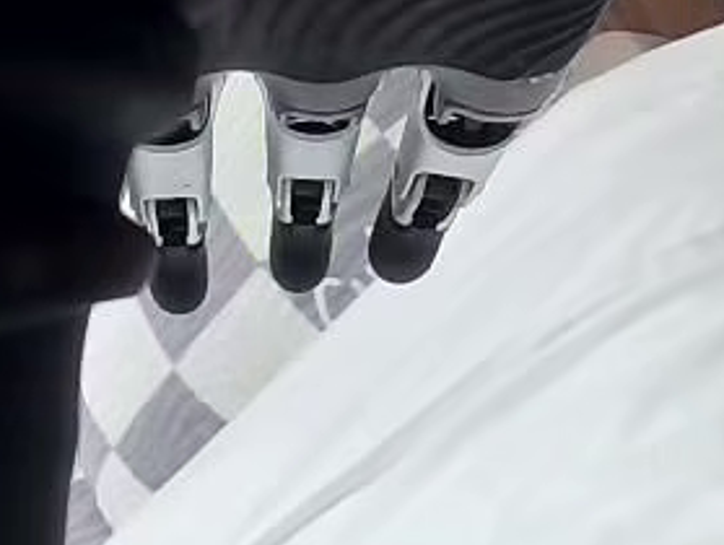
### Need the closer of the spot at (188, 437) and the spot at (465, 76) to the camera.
the spot at (465, 76)

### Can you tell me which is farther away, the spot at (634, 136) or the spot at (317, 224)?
the spot at (634, 136)

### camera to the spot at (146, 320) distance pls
around 0.74 m

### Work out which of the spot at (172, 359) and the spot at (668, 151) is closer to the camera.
the spot at (668, 151)

